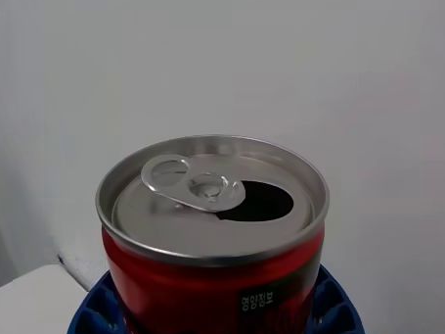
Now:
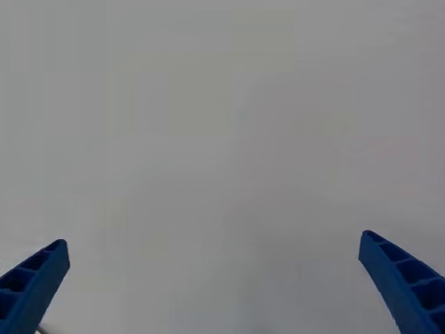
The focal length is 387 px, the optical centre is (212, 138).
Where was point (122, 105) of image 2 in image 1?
[186, 107]
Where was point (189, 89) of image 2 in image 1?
[239, 96]
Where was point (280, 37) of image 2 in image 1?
[309, 59]
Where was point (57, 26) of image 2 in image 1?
[139, 43]
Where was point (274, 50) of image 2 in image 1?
[304, 68]
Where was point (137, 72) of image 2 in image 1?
[200, 82]
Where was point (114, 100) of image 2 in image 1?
[180, 103]
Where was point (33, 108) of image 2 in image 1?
[114, 107]
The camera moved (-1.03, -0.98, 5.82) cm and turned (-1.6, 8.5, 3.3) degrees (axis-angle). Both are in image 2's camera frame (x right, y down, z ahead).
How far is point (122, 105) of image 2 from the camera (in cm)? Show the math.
Match in image 1: (186, 107)
Lens distortion: small
Corrected for the turn = (186, 107) rotated by (1.6, -8.5, -3.3) degrees = (125, 99)
Shift in y = 99 - 105 = -6 px, too small to triangulate
Estimated depth: about 26.5 cm
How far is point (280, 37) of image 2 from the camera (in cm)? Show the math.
Match in image 1: (309, 59)
Lens distortion: small
Corrected for the turn = (309, 59) rotated by (1.6, -8.5, -3.3) degrees = (245, 46)
Shift in x = 245 - 280 = -35 px
Pixels from centre = 245 - 212 = 33 px
Depth = (focal length * move right - pixels from centre * move ahead) / shift = (387 * (-1.03) - 33 * 5.82) / (-35) = (-398.61 - 192.06) / (-35) = -590.67 / (-35) = 16.9 cm
